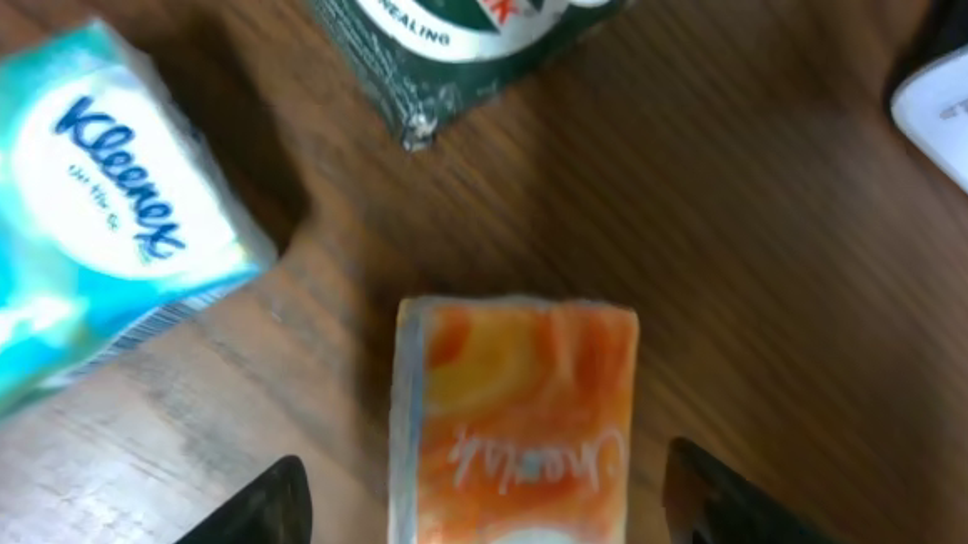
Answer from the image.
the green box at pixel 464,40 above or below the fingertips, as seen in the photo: above
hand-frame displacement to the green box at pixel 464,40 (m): 0.002 left, then 0.073 up, then 0.055 forward
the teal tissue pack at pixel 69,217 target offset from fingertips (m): 0.069 left, then 0.046 up, then 0.016 forward
